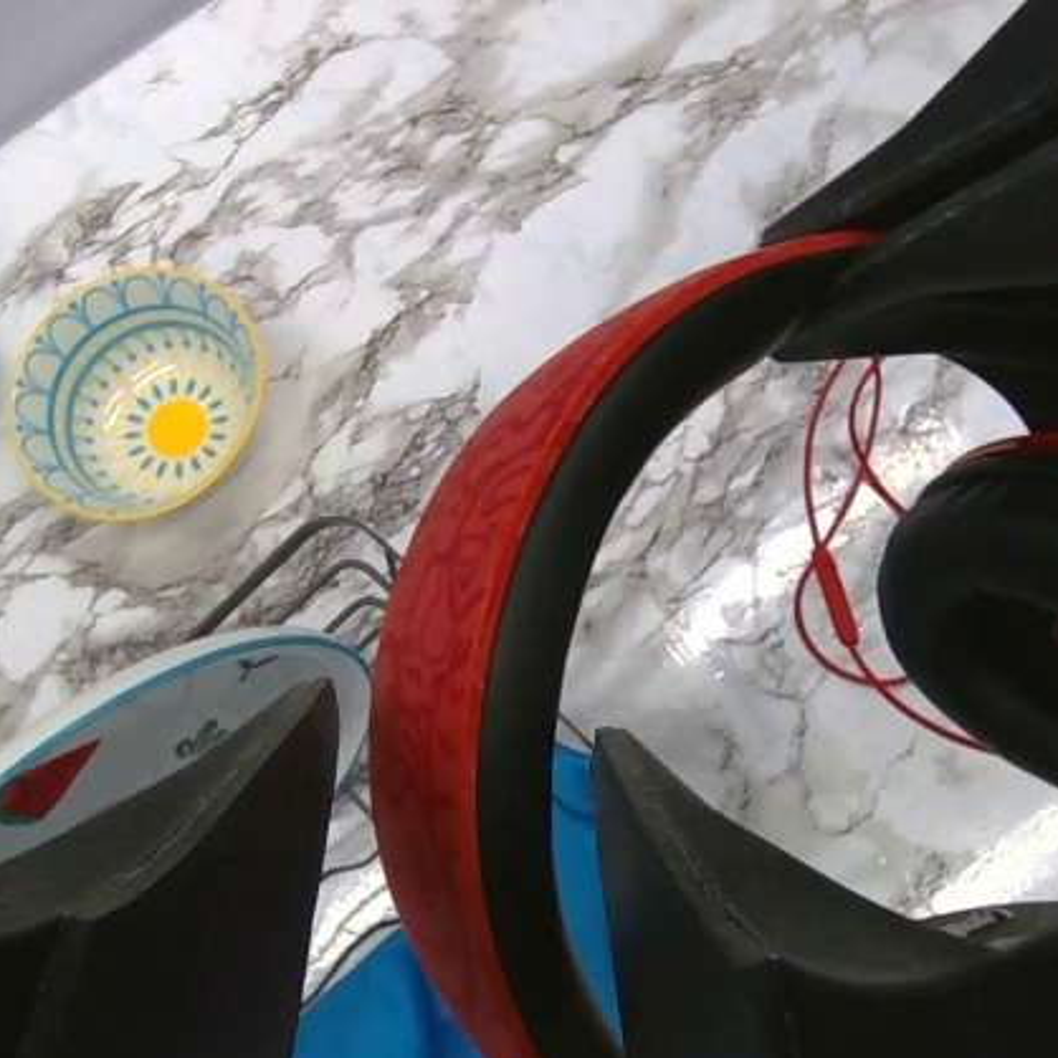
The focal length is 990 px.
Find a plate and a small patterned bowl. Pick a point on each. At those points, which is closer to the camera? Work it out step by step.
Plate: pixel (158, 715), depth ≈ 30.9 cm
Small patterned bowl: pixel (140, 380), depth ≈ 49.5 cm
Compare the depths: 30.9 < 49.5
Closer to the camera: plate
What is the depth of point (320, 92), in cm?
53.7
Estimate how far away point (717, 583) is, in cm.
45.7
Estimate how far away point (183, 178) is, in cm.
53.4
